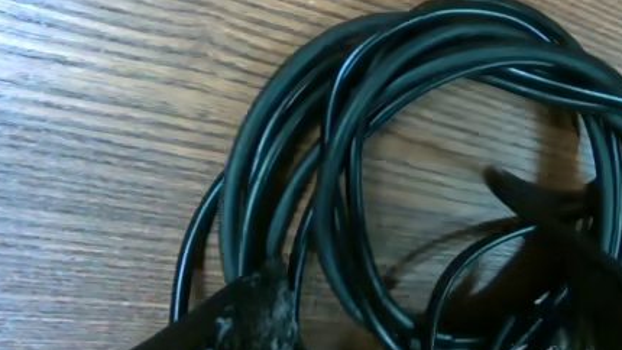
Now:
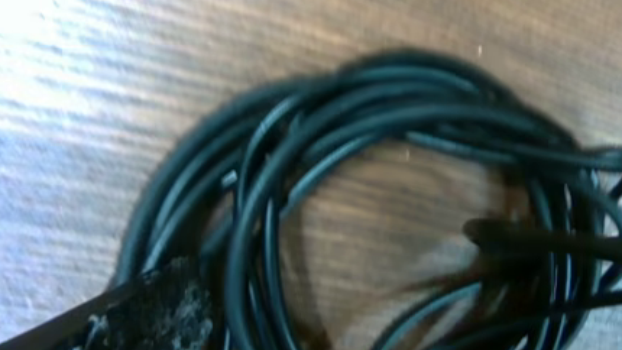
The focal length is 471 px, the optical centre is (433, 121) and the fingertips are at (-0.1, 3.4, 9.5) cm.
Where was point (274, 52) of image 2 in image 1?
[216, 7]
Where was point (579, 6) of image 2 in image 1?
out of view
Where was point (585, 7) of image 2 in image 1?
out of view
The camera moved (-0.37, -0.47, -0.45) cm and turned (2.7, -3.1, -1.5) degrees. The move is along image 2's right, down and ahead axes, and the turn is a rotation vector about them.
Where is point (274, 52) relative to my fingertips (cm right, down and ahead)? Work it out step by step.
In image 1: (216, 7)
Lens distortion: small
Corrected for the turn = (216, 7) rotated by (-2.7, 3.1, 1.5) degrees = (251, 27)
Shift in y = 27 − 52 = -25 px
Pixels from centre = 27 − 121 = -94 px
Depth = (focal length × move down − pixels from centre × move ahead) ÷ shift = (471 × (-0.47) − (-94) × (-0.45)) ÷ (-25) = (-221.37 − 42.3) ÷ (-25) = -263.67 ÷ (-25) = 10.5 cm
Right of the camera = (x − centre x) × depth ÷ focal length = (274 − 433) × 10.5 ÷ 471 = -3.5 cm
Down from the camera = (y − centre y) × depth ÷ focal length = (52 − 121) × 10.5 ÷ 471 = -1.5 cm
Offset = (right, down, depth) − fingertips = (-3.5, -1.5, 10.5) − (-0.1, 3.4, 9.5) = (-3.4, -4.9, 1.0) cm
If I closed now, would that point be between the fingertips? no
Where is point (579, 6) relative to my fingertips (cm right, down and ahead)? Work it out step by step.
In image 1: out of view, so can't triangulate
Depth by eye ≈ 13.3 cm
Right of the camera = (x − centre x) × depth ÷ focal length = (579 − 433) × 13.3 ÷ 471 = 4.1 cm
Down from the camera = (y − centre y) × depth ÷ focal length = (6 − 121) × 13.3 ÷ 471 = -3.2 cm
Offset = (right, down, depth) − fingertips = (4.1, -3.2, 13.3) − (-0.1, 3.4, 9.5) = (4.2, -6.6, 3.8) cm
If I closed now, would that point be between the fingertips? no
